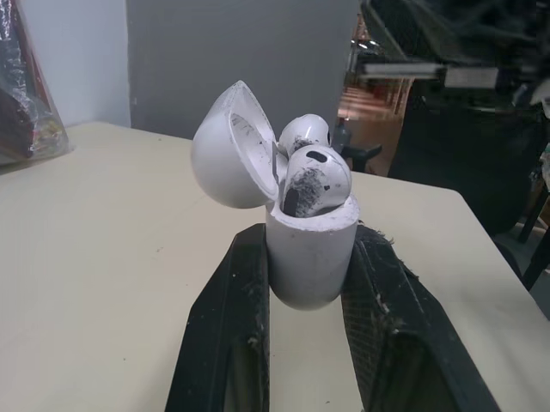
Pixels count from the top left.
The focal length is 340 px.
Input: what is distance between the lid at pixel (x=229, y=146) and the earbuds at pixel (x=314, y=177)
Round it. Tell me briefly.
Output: Approximately 2 centimetres.
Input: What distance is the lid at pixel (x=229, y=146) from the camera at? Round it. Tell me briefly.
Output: Estimated at 6 centimetres.
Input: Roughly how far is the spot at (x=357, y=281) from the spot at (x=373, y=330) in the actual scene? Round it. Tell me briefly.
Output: I get 1 centimetre.
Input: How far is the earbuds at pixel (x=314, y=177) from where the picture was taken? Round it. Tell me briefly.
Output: Approximately 7 centimetres.
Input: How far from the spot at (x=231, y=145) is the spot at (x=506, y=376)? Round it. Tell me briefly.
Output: They're about 26 centimetres apart.
